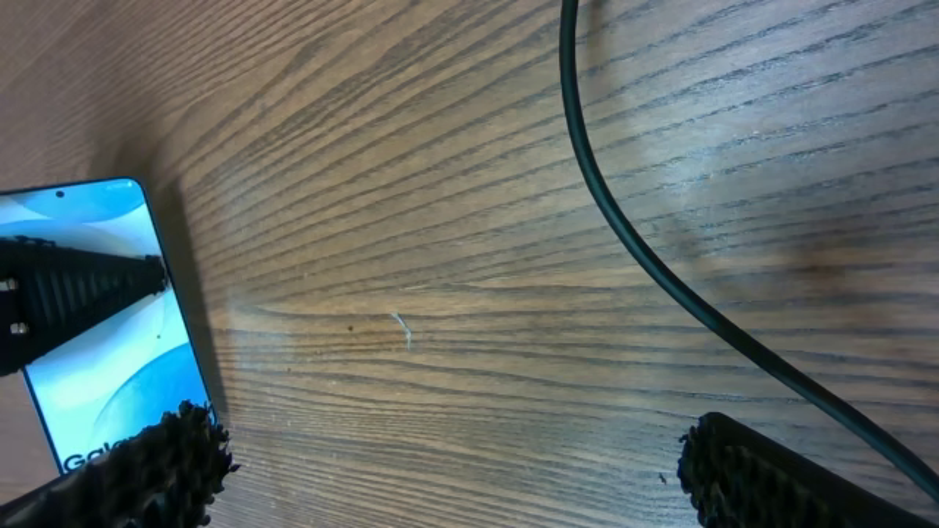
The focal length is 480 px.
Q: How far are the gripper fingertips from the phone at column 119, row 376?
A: It's 9.7 inches.
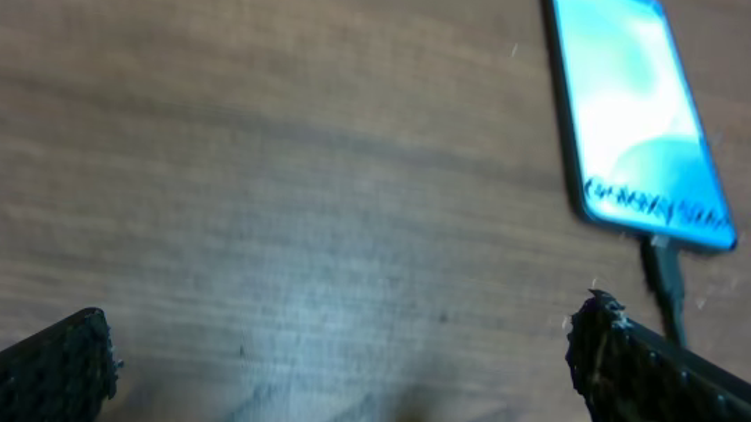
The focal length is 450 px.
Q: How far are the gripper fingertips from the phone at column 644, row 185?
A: It's 6.7 inches.
